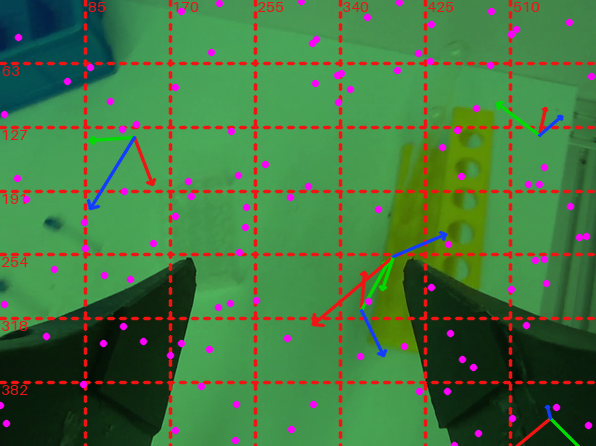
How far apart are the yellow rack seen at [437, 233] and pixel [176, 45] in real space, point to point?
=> Measured point to point, the yellow rack seen at [437, 233] and pixel [176, 45] are 48.4 centimeters apart.
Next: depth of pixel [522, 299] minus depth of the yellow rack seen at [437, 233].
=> The difference in camera distance, pixel [522, 299] minus the yellow rack seen at [437, 233], is 5.7 centimeters.
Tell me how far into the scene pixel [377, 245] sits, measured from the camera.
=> Pixel [377, 245] has a depth from the camera of 40.6 centimeters.
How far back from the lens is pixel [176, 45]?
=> Pixel [176, 45] lies at roughly 55.3 centimeters from the camera.
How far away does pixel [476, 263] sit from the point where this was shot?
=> Relative to the camera, pixel [476, 263] sits at a depth of 30.0 centimeters.
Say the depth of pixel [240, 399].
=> The camera is separated from pixel [240, 399] by 36.7 centimeters.
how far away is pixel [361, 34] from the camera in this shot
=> Pixel [361, 34] sits 49.5 centimeters from the camera.
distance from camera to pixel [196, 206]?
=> The range from the camera to pixel [196, 206] is 45.0 centimeters.
